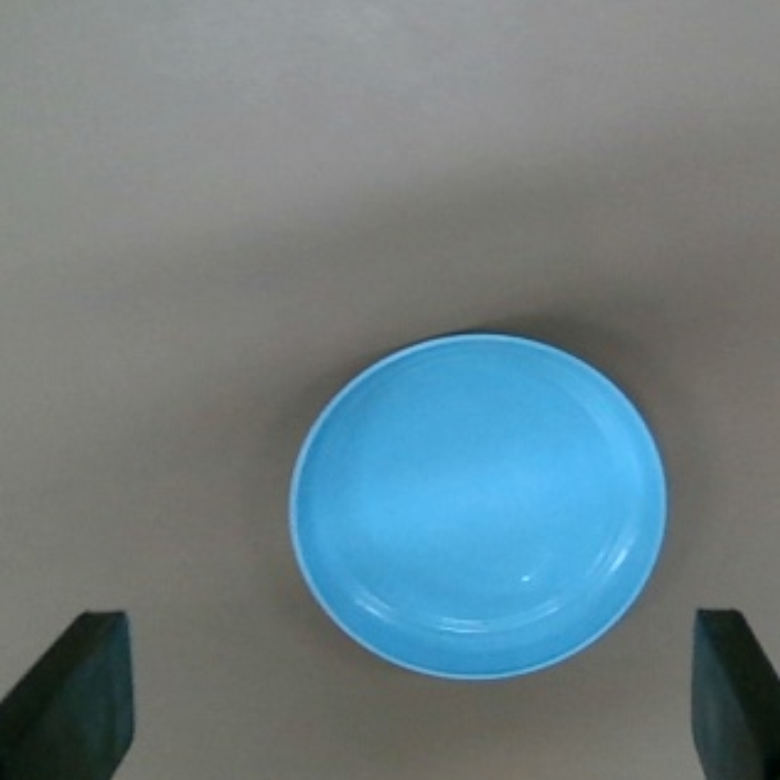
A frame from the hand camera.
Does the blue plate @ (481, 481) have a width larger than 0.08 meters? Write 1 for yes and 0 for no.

1

